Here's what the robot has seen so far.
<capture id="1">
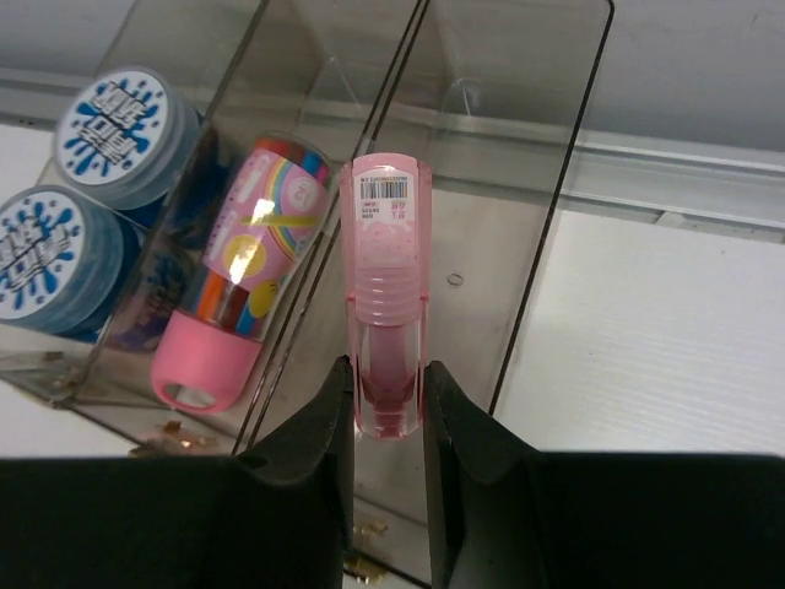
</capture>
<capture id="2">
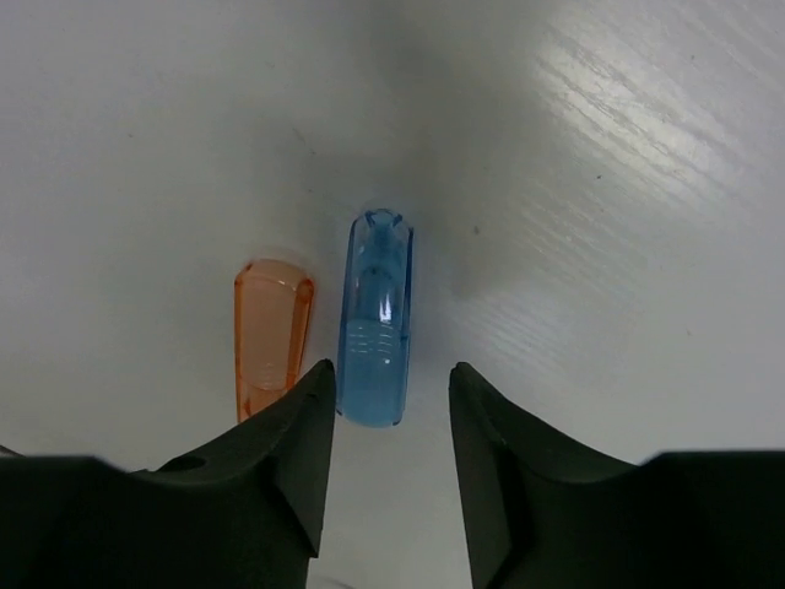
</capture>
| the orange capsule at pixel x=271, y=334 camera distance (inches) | 7 |
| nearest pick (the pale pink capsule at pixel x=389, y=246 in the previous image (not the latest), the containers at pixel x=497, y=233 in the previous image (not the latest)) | pale pink capsule |
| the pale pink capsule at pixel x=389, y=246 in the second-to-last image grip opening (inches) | 1 |
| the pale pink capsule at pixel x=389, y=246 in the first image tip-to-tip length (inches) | 3 |
